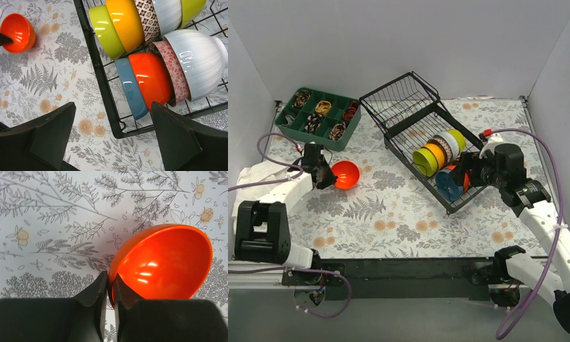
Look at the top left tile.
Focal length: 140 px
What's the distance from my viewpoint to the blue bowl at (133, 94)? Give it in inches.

8.1 inches

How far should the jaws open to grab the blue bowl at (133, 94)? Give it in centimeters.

2.2 centimeters

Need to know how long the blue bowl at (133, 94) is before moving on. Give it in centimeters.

10.2 centimeters

